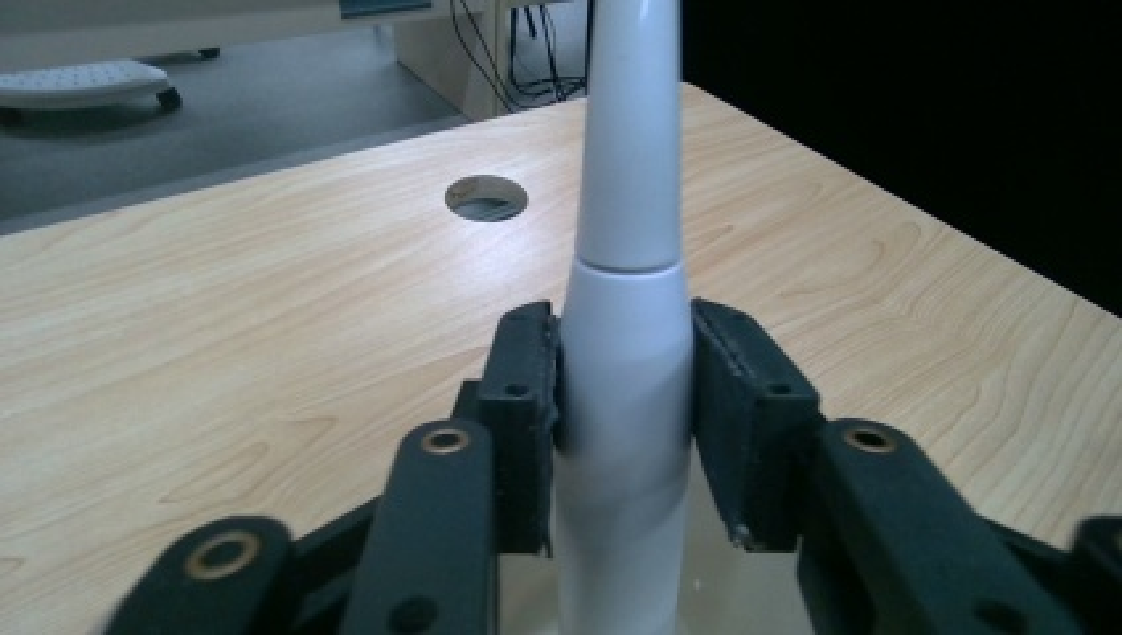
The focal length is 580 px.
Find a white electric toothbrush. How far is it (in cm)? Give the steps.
Location: (620, 464)
Edges: (562, 315), (689, 319)
Size in the image = √((689 - 562)² + (319 - 315)²) = 127 px
Actual size ≈ 2.0 cm
Distance from the camera = focal length · actual size / size in the image = 580 · 2.0 / 127 = 9.1 cm
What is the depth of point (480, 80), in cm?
155.5
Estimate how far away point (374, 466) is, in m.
0.214
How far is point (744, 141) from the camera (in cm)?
42.8
